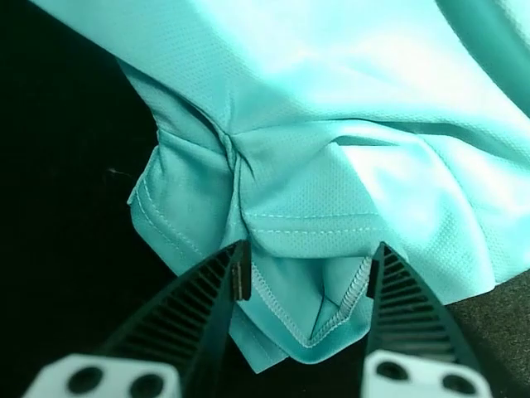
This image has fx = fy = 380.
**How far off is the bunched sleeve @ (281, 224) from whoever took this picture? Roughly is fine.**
141 mm

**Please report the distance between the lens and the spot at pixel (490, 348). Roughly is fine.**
198 mm

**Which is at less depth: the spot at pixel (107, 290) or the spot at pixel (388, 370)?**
The spot at pixel (388, 370)

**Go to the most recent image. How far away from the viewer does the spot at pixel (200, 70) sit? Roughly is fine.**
132 mm

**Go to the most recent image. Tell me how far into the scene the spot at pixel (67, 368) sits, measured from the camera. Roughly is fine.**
73 mm

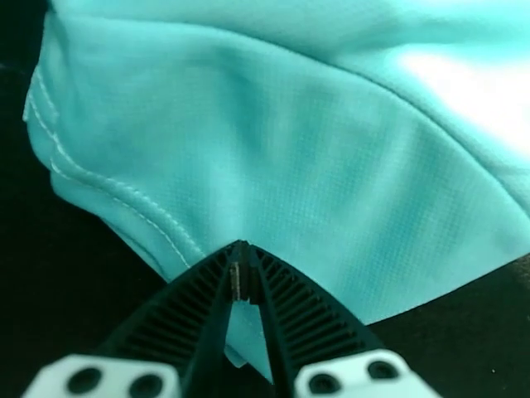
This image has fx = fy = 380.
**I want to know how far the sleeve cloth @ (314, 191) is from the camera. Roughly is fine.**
128 mm

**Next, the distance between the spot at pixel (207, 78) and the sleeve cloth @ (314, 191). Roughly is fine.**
50 mm

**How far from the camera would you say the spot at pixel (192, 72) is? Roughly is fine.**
113 mm

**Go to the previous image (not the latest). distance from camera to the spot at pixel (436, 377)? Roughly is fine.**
73 mm

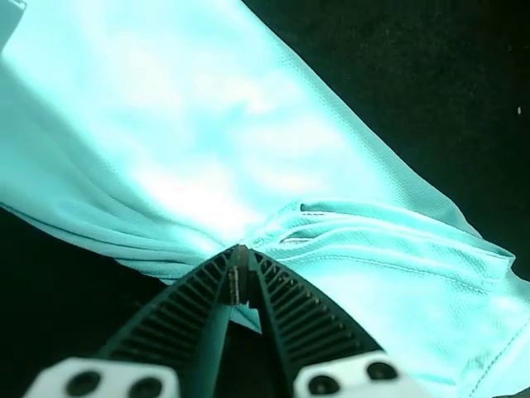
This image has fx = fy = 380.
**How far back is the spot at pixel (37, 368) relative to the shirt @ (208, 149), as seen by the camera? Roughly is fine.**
27 mm

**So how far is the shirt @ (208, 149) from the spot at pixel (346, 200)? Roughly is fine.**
70 mm

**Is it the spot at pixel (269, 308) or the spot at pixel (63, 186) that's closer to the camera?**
The spot at pixel (269, 308)

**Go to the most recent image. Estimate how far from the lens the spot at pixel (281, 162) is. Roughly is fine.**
177 mm

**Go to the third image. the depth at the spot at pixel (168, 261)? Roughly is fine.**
179 mm

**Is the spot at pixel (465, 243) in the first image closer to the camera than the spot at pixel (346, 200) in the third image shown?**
Yep

